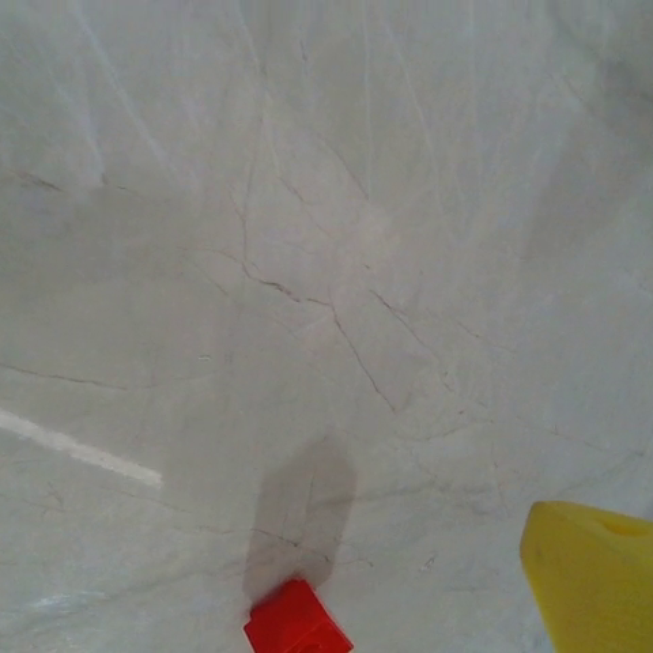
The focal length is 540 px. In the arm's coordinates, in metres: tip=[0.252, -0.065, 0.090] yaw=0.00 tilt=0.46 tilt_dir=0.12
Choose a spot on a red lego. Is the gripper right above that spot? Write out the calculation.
Red lego: at (290, 622)
Spot straight below the gripper: (137, 359)
Gap right in the picture ≈ 0.045 m
Gap up in the picture ≈ -0.118 m
Picture right, in the arm's axes = (cos(yaw), sin(yaw)) = (cos(0.00), sin(0.00)) = (1.000, 0.000)
Picture up, in the arm's axes = (-sin(yaw), cos(yaw)) = (0.000, 1.000)
Move = gap right × picture right + gap up × picture up = 0.045 × (1.000, 0.000) + (-0.118) × (0.000, 1.000) = (0.045, -0.118) m
Goal = tip + move = (0.252, -0.065) + (0.045, -0.118) = (0.297, -0.183) m
Distance to move = √(0.045² + (-0.118)²) = 0.126 m
Lined up (within 0.02 m)? 0.126 ≥ 0.02, so no
